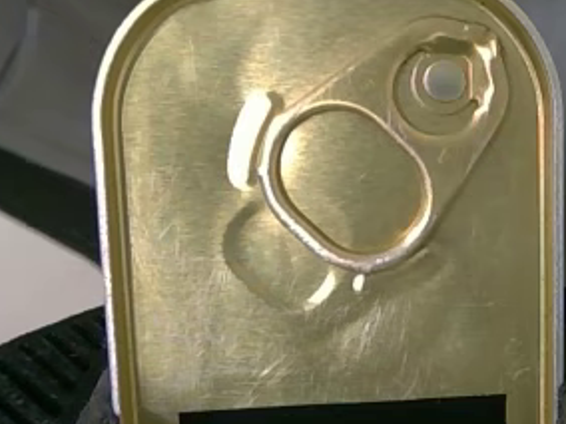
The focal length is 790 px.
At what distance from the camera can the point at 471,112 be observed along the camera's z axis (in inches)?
3.60

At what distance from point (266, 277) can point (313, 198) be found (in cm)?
1.1

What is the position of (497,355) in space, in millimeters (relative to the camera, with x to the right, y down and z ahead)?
(26, 17, 91)

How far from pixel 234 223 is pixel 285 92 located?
1.7 cm

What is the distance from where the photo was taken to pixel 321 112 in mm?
93

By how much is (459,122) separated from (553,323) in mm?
27

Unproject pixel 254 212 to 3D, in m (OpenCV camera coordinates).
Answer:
(-0.003, 0.000, 0.094)

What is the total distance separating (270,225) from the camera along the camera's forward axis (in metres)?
0.094

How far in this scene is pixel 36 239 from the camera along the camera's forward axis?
33.8 cm

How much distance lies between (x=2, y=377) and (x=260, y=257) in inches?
1.32

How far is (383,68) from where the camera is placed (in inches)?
3.64

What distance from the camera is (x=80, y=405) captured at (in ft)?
0.308

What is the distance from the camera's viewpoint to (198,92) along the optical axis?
95 mm

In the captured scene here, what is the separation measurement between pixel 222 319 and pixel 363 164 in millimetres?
25

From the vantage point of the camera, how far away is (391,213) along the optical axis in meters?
0.092

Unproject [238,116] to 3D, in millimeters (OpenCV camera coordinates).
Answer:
(-5, -11, 94)

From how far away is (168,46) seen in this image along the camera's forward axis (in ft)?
0.311

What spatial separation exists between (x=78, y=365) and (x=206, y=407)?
1.8 cm
